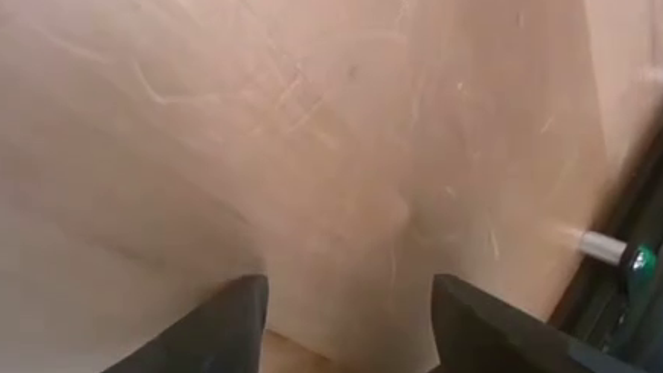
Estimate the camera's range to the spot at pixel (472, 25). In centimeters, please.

14cm.

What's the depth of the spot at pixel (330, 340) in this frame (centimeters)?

It's 15cm away.

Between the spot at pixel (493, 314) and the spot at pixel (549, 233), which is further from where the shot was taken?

The spot at pixel (549, 233) is more distant.

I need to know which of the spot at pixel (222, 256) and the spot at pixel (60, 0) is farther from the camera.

That would be the spot at pixel (222, 256).

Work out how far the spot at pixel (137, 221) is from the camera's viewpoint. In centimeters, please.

The spot at pixel (137, 221) sits about 9cm away.

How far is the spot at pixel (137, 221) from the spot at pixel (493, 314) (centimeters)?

It comes to 7cm.

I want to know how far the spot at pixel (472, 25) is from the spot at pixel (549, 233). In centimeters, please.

I'd say 13cm.

